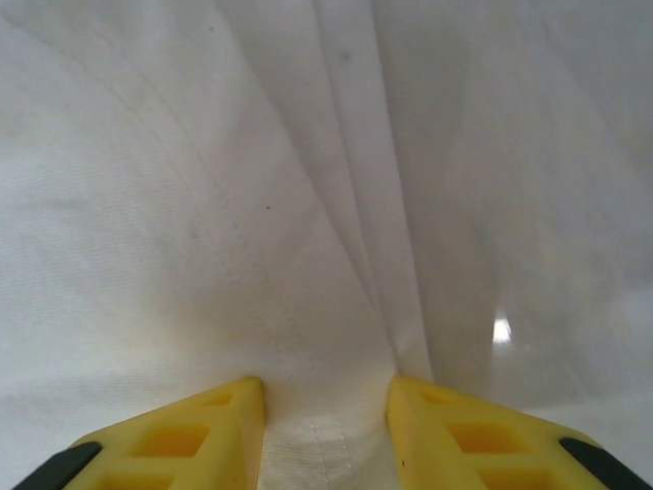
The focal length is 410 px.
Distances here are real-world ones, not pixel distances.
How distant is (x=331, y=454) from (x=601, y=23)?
0.10 m

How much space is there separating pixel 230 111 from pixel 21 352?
0.08 meters

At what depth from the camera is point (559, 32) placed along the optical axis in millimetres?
65

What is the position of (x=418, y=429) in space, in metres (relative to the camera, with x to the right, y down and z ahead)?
(0.016, 0.031, 0.068)

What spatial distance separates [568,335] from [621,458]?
0.04m

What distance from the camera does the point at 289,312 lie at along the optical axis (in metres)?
0.09

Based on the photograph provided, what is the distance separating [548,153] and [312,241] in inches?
1.81

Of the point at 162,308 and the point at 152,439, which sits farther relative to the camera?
the point at 162,308

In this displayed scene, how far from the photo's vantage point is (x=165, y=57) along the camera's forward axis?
73 mm

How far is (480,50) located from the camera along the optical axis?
0.07 m

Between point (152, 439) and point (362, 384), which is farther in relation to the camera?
point (362, 384)

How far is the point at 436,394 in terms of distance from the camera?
0.08 m

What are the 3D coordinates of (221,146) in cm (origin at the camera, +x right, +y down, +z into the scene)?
(-2.0, -1.9, 7.7)

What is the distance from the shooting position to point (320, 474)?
3.76 inches

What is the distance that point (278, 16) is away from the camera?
6.8 cm

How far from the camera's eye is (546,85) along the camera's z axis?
68 millimetres

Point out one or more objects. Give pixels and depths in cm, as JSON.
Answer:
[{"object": "stitched hem", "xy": [326, 441], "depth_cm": 9.3}]
